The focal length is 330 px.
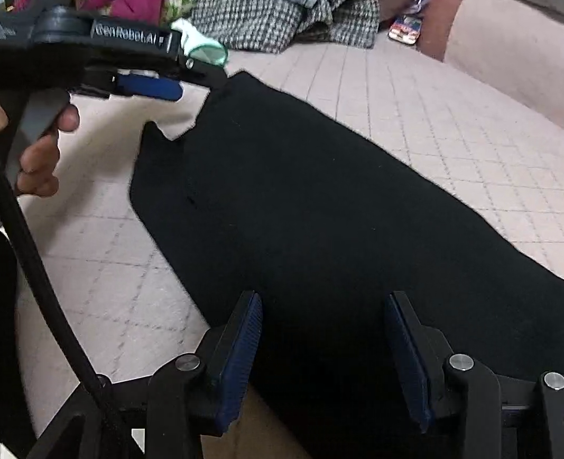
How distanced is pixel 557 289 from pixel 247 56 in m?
0.468

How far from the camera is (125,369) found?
130 millimetres

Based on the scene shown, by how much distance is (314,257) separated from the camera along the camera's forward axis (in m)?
0.149

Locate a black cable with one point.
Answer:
[25,244]

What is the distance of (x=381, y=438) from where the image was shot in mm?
103

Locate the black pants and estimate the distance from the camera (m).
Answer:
(316, 212), 0.166 m

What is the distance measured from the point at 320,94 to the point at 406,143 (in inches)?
4.73

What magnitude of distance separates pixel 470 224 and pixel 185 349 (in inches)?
6.36

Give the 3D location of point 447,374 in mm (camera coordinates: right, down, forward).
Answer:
(40, 37, 68)

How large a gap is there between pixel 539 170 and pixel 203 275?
1.065 ft

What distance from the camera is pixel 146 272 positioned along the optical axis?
167mm

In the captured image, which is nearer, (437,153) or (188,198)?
(188,198)

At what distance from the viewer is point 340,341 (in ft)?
0.407

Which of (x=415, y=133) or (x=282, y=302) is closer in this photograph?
(x=282, y=302)

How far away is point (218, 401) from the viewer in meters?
0.069

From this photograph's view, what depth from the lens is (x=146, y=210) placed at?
0.196m

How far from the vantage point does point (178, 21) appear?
37.9 cm

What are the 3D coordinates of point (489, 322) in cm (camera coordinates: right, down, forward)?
(9.6, 4.5, 12.7)

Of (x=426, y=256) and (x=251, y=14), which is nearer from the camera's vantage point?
(x=426, y=256)
